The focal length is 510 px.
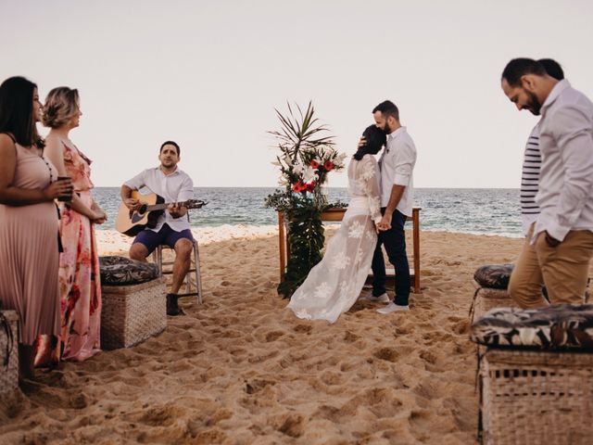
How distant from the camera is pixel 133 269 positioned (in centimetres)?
390

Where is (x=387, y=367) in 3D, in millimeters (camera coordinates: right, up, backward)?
(575, -914, -3217)

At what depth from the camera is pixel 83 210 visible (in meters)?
3.46

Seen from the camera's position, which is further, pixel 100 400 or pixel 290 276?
pixel 290 276

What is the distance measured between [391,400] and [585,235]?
49.4 inches

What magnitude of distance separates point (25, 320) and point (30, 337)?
102 mm

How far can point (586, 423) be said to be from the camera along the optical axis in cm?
201

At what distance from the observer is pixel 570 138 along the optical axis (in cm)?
218

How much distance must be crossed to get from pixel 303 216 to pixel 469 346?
7.46ft

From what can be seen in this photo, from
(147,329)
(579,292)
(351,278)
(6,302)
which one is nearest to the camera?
(579,292)

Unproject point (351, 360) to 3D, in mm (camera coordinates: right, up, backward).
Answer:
(362, -904, -3354)

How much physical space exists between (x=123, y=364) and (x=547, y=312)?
2624 millimetres

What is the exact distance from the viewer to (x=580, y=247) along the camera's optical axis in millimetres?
2270

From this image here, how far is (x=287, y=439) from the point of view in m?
2.29

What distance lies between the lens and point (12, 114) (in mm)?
2719

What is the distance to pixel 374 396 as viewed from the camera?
278cm

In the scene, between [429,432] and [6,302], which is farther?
[6,302]

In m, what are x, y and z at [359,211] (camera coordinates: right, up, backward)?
(0.58, 0.10, -4.77)

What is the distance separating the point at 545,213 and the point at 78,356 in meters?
3.02

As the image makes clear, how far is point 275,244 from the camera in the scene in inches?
411

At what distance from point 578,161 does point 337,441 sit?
1.59 metres

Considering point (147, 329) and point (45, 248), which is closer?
point (45, 248)

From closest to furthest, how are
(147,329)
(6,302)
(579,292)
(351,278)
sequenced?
(579,292) < (6,302) < (147,329) < (351,278)
